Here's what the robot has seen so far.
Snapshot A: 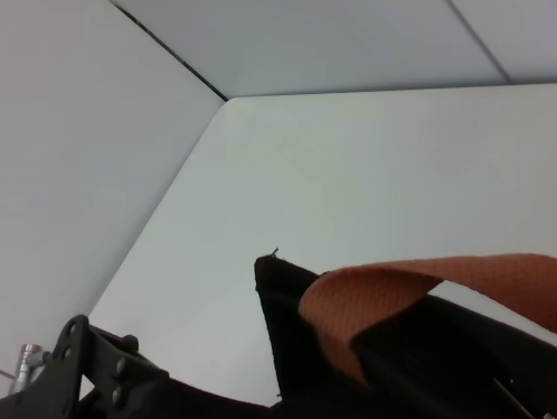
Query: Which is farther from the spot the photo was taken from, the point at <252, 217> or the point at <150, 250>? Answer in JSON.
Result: {"result": "point at <150, 250>"}
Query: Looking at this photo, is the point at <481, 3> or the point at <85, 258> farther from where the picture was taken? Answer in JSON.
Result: {"result": "point at <85, 258>"}
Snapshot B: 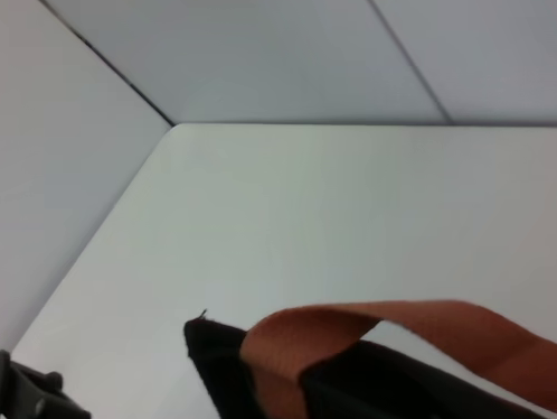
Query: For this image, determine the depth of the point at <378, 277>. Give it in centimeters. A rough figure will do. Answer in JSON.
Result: {"result_cm": 49}
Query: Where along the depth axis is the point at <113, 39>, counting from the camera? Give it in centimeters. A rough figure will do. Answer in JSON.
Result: {"result_cm": 70}
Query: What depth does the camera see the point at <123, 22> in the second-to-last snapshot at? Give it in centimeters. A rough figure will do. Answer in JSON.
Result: {"result_cm": 76}
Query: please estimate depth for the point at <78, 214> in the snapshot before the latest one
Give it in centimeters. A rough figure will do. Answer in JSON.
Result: {"result_cm": 77}
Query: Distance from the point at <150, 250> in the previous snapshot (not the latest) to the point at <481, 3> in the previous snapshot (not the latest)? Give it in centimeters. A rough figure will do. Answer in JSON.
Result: {"result_cm": 46}
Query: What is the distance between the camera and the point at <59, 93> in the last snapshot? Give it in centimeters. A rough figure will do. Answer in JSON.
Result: {"result_cm": 76}
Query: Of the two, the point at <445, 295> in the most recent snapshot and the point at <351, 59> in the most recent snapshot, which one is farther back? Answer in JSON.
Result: {"result": "point at <351, 59> in the most recent snapshot"}
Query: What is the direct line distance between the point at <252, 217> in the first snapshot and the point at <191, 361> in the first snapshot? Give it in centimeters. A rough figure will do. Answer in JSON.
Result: {"result_cm": 15}
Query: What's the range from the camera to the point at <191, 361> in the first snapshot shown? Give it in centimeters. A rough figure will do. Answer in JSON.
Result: {"result_cm": 60}
